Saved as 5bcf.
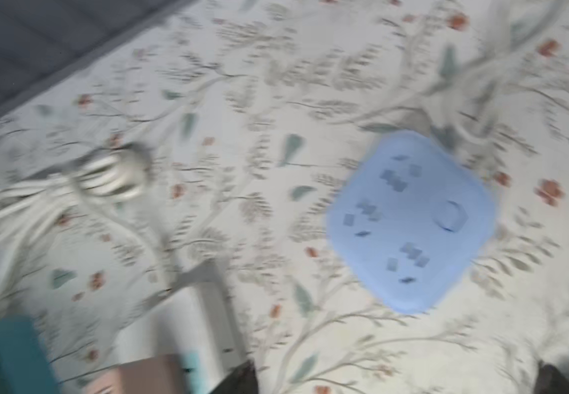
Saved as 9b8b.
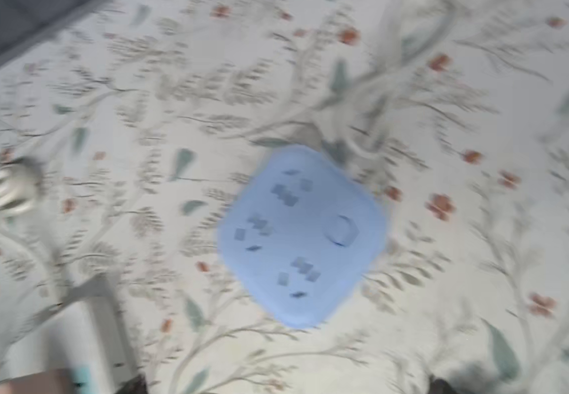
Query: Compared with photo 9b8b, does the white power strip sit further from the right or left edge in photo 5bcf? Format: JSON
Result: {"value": "left"}
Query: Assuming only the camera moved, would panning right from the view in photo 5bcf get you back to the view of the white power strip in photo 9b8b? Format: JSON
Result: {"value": "yes"}
